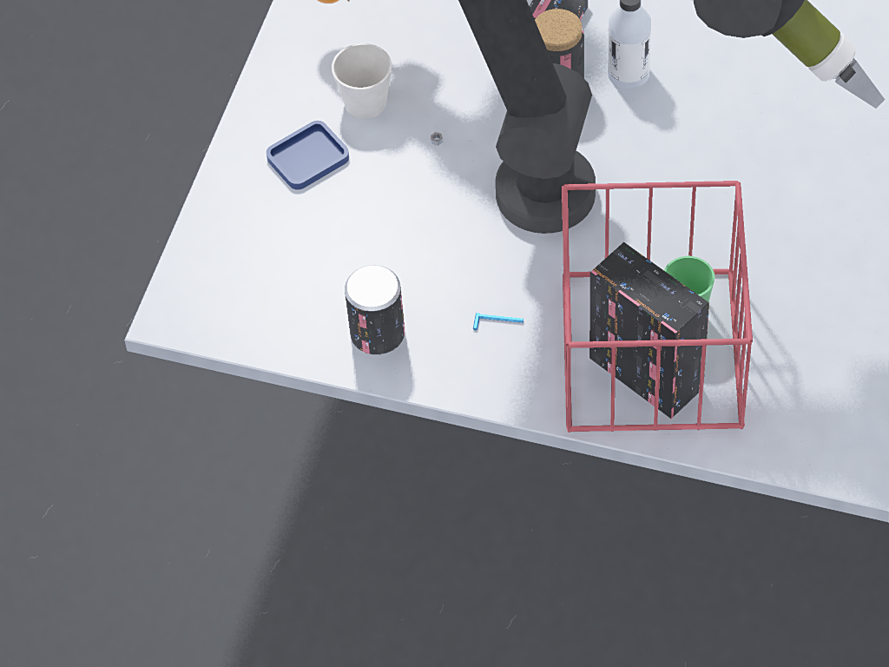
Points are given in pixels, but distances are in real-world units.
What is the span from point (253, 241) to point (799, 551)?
42.27 inches

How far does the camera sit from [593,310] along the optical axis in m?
3.348

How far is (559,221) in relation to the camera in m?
3.546

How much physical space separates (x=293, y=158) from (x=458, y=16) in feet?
1.149

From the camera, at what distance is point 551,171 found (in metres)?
3.464

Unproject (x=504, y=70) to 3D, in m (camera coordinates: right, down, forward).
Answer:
(0.078, -0.339, 3.345)

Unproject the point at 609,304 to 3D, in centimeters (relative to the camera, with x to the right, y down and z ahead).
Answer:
(21.0, -3.7, 330.6)

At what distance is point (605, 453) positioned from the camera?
3380 millimetres

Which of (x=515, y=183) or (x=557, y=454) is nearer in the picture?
(x=515, y=183)

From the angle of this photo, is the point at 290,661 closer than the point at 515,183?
No

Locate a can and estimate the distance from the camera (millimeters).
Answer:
(375, 309), 3376 millimeters

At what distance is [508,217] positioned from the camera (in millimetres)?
3574

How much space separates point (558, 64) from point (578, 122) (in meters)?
0.083

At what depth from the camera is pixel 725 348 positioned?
344.7 centimetres

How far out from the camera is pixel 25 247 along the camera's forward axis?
14.745 feet

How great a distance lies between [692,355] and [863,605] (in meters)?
0.880

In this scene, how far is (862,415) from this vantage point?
3378 mm

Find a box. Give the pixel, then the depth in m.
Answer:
(647, 315), 3.250 m
